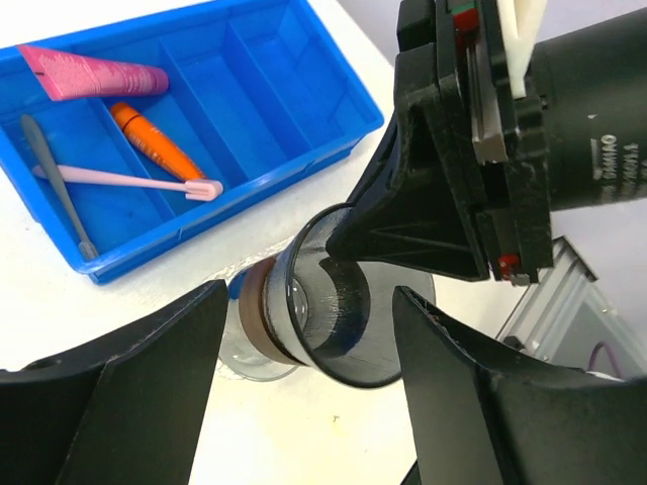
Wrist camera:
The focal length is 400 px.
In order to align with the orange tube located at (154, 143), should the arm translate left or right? Left, as far as I can tell.
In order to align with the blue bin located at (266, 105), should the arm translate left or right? Left, as far as I can tell.
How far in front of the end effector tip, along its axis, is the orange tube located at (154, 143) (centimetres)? 24.6 centimetres forward.
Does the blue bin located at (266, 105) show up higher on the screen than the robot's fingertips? Yes.
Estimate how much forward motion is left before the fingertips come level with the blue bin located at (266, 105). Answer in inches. Estimated 13.2 inches.
